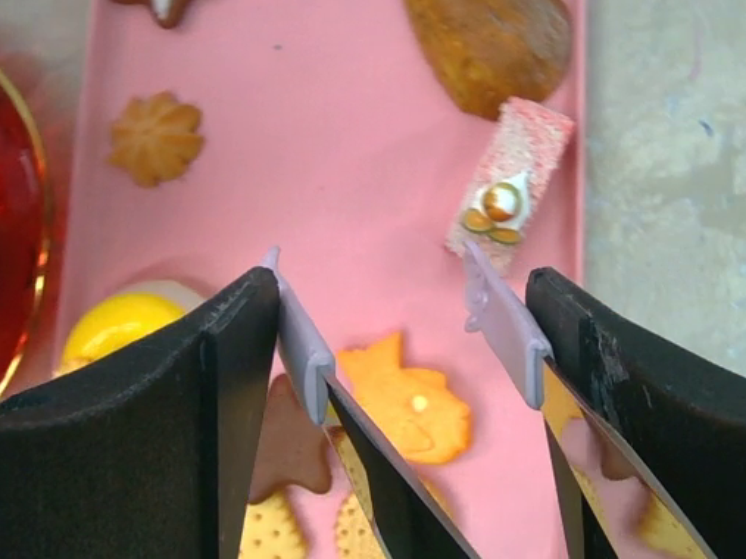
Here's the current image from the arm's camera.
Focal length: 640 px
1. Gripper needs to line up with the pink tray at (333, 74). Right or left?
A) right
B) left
B
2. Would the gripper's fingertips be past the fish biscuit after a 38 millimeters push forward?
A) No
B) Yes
B
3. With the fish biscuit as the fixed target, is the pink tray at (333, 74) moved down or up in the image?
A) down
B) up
A
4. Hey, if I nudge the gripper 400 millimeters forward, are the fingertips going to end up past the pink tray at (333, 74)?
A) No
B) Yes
B
